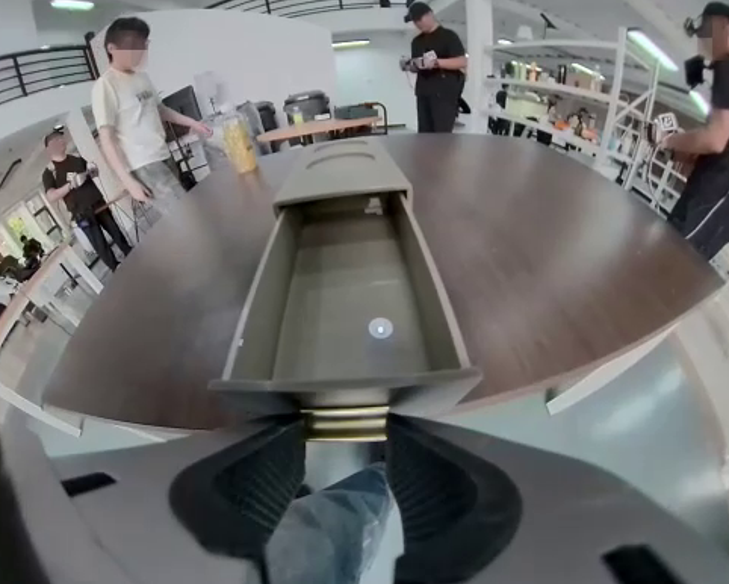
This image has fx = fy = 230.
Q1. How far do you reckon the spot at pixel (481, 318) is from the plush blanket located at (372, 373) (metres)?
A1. Plush blanket not visible

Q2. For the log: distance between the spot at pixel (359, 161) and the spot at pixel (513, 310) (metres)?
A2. Approx. 0.224 m

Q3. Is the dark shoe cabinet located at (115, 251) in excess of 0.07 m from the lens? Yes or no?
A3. Can't see any dark shoe cabinet

